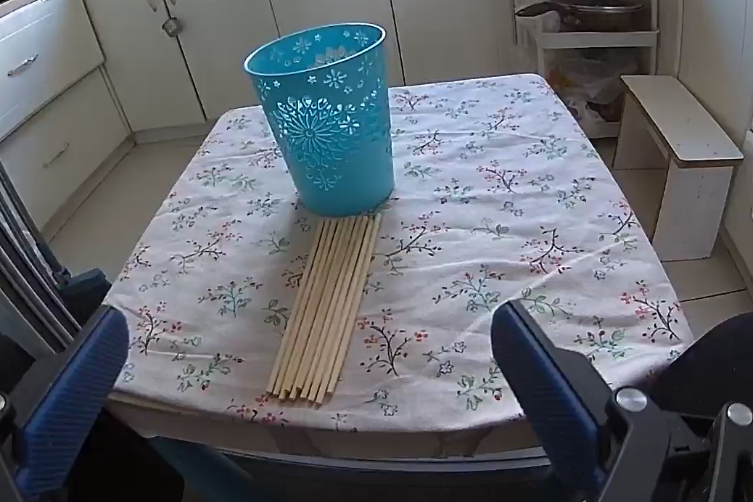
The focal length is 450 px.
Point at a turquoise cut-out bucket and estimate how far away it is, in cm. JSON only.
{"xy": [320, 83], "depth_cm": 34.4}
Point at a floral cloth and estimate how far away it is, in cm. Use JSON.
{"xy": [505, 204], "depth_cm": 38.4}
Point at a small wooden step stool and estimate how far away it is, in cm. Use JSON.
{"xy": [667, 129], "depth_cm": 65.4}
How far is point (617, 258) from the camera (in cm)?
28.7
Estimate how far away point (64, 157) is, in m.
1.372
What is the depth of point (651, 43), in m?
0.848
